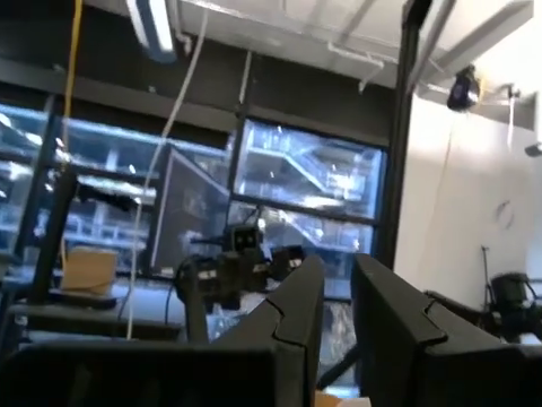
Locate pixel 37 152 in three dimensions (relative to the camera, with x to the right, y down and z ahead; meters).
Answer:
(-1.873, -0.414, 3.117)

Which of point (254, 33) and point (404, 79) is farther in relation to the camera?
point (254, 33)

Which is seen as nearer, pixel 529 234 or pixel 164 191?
pixel 164 191

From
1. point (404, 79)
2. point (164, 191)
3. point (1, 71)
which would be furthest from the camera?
point (1, 71)

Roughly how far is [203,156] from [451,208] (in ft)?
7.584

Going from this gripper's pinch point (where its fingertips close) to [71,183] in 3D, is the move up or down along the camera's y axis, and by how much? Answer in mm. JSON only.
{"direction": "up", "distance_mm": 80}

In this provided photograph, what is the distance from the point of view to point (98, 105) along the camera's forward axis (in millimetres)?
3207

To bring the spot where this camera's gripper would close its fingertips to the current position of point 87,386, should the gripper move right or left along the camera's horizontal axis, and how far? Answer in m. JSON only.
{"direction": "left", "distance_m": 0.038}

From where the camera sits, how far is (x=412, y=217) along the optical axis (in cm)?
320.2

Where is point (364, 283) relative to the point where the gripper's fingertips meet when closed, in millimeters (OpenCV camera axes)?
(2, -1, -21)

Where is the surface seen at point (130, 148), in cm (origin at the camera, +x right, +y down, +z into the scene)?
(-119.5, -46.9, 325.1)

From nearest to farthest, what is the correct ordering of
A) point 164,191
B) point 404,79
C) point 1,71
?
point 404,79, point 164,191, point 1,71

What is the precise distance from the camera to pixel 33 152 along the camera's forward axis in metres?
3.117

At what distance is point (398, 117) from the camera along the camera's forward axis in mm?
842

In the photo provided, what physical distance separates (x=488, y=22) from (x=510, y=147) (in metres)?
1.541

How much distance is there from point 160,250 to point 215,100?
2.518m

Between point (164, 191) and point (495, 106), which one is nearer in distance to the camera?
point (164, 191)

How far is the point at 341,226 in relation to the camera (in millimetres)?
3618

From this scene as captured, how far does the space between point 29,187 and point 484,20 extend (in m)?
3.571

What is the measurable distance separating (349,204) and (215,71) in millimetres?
1776

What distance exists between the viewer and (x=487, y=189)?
3.207 m

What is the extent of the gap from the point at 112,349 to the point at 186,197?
48.54 inches

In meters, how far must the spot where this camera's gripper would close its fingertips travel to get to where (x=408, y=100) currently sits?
0.844

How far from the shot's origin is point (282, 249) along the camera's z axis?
1.929ft

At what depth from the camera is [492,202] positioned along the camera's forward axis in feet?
10.484

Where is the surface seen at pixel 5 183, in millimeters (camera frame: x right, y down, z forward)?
(-2106, -156, 3092)

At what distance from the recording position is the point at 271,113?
11.164 feet
